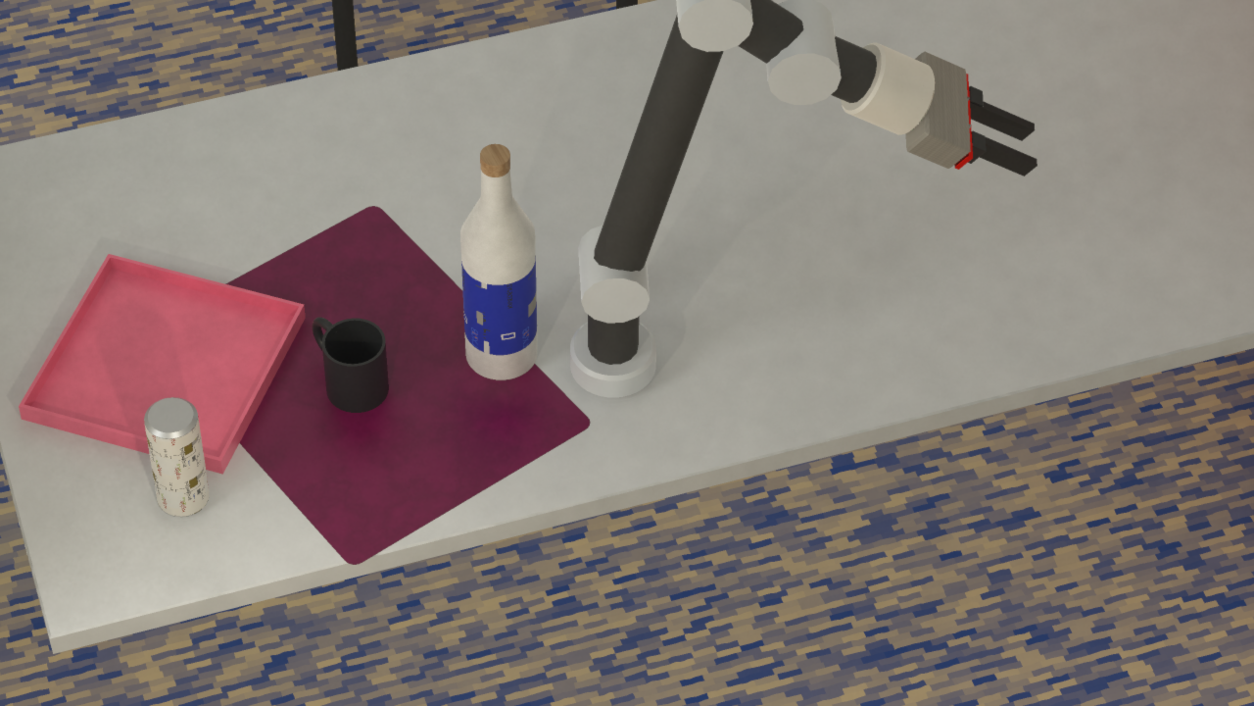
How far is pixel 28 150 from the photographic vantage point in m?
3.682

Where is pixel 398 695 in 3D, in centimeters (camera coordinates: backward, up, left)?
(-397.1, -41.2, 27.5)

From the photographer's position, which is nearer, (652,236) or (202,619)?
(652,236)

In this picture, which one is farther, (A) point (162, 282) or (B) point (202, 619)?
(B) point (202, 619)

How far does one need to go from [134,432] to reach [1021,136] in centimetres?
95.9

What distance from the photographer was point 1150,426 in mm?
4253

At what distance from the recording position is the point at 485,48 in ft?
12.445

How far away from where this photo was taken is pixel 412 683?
3.983 m

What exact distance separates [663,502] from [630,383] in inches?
29.34

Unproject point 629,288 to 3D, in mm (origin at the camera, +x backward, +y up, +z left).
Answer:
(-3333, 65, -2)

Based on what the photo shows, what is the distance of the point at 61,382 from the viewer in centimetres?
345.8

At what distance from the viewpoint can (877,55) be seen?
315.8cm

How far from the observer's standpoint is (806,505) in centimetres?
416.4

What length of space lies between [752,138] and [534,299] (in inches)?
16.45

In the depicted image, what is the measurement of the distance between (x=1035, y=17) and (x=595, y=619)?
90.7 cm

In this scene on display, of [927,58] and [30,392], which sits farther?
[30,392]

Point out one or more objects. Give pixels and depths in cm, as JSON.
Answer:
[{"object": "tray", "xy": [162, 355], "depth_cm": 348.4}, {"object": "can", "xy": [176, 456], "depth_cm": 327.0}]

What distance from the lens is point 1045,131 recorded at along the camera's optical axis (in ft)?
12.180
